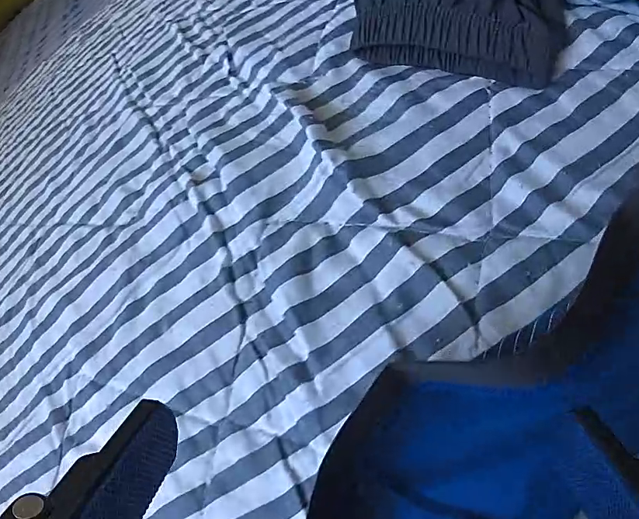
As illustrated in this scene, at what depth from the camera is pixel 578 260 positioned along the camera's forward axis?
0.163 metres

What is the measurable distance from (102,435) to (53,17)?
33.00 inches

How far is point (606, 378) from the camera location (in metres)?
0.129

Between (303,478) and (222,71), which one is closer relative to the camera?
(303,478)

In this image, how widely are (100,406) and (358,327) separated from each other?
148 millimetres

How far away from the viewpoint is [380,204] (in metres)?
0.209

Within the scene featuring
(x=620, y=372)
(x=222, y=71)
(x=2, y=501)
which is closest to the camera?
(x=620, y=372)

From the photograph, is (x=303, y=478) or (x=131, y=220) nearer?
(x=303, y=478)

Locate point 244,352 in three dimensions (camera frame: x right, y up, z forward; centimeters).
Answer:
(-3.3, -4.0, 20.5)

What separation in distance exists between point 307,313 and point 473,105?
0.127 metres

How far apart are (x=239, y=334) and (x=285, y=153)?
0.317ft

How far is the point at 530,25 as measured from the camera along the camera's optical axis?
201mm

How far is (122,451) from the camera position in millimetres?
88

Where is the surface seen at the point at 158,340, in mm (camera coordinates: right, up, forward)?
(-82, -40, 229)

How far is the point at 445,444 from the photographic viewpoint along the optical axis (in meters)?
0.145

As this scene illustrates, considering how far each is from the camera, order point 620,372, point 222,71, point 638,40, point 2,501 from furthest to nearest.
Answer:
point 222,71, point 2,501, point 638,40, point 620,372

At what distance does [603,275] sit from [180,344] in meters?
0.185

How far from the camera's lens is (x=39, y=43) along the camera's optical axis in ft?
2.160

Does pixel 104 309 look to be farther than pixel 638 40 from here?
Yes

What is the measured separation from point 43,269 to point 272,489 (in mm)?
241

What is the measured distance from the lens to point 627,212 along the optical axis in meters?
0.143

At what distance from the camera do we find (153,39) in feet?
1.298

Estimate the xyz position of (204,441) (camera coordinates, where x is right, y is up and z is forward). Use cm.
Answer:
(-5.1, -7.9, 19.4)
